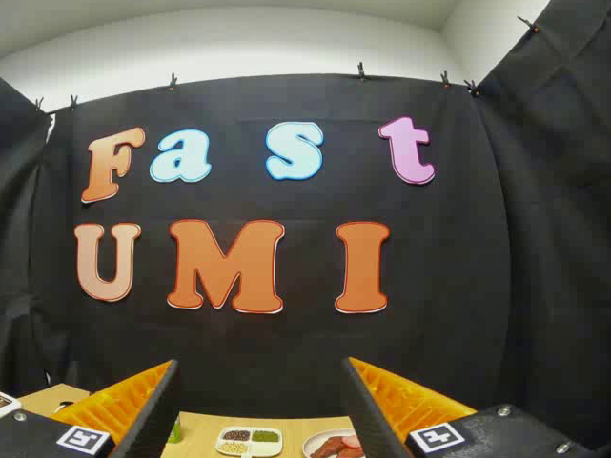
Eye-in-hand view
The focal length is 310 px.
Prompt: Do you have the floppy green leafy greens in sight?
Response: no

Prompt: Is the spot at <77, 57> farther from the camera than the spot at <422, 113>, or is it the other way around?
Response: the spot at <77, 57>

Prompt: Where in the image do you see a white divided dish, and how far from the camera (in cm)? Answer "N/A" if you can't see it.
Response: <249, 443>, 57 centimeters

